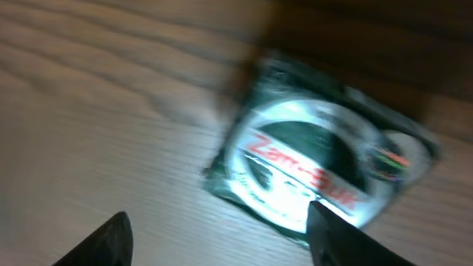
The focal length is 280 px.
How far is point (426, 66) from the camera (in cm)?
9.7
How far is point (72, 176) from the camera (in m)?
0.182
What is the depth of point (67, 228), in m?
0.206
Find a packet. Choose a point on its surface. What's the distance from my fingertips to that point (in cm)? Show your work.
Where the fingertips would meet: pixel (209, 230), depth ≈ 9.5 cm
Packet: pixel (323, 147), depth ≈ 9.1 cm
Ahead = object depth - fingertip depth = 9.1 - 9.5 = -0.4 cm
Right of the fingertips ≈ 3.8 cm
Down from the fingertips ≈ -2.9 cm
Total distance = √(ahead² + right² + down²) = √((-0.4)² + 3.8² + (-2.9)²) = 4.8 cm
